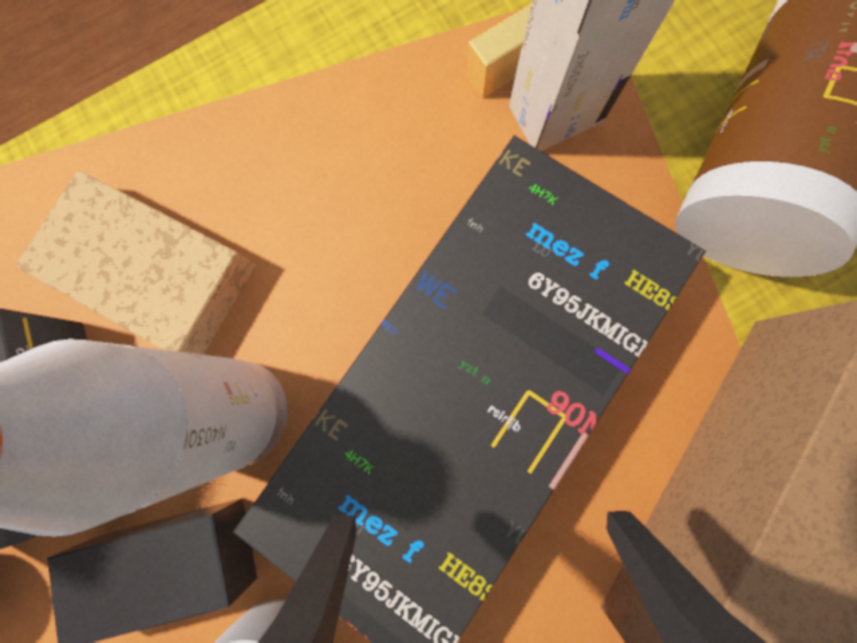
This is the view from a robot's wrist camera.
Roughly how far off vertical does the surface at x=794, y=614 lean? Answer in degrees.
About 90°.

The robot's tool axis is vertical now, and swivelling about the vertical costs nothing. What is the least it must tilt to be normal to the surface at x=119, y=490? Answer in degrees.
About 65°.

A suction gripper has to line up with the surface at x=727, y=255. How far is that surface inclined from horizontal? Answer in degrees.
About 90°.

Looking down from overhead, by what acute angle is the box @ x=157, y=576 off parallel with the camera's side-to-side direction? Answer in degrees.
About 15°.

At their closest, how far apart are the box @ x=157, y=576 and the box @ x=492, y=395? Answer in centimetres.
About 1 cm.

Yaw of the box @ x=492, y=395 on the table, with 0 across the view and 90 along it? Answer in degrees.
About 55°.

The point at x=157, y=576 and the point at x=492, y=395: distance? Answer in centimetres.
About 16 cm.

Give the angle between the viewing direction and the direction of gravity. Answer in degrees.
About 9°.

